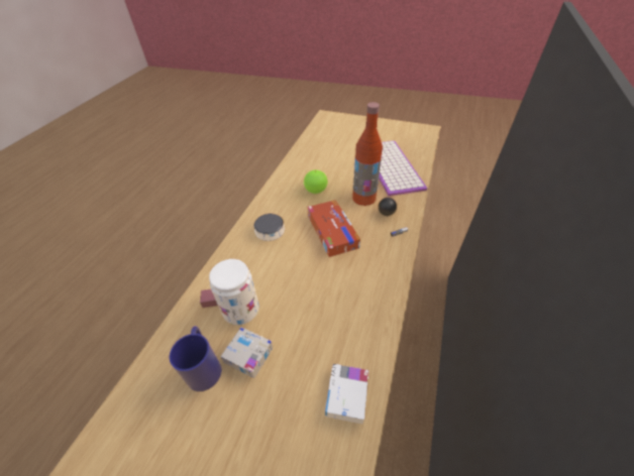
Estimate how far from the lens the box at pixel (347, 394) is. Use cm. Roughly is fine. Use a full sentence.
The box at pixel (347, 394) has a depth from the camera of 62 centimeters.
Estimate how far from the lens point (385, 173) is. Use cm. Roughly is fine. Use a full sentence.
Point (385, 173) has a depth from the camera of 113 centimeters.
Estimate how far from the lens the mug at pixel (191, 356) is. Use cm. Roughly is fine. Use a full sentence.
The mug at pixel (191, 356) has a depth from the camera of 68 centimeters.
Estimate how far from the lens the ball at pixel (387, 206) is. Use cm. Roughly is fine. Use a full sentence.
The ball at pixel (387, 206) has a depth from the camera of 96 centimeters.
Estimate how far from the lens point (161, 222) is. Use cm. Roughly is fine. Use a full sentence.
Point (161, 222) has a depth from the camera of 236 centimeters.
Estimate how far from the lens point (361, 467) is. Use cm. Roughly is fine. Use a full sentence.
Point (361, 467) has a depth from the camera of 57 centimeters.
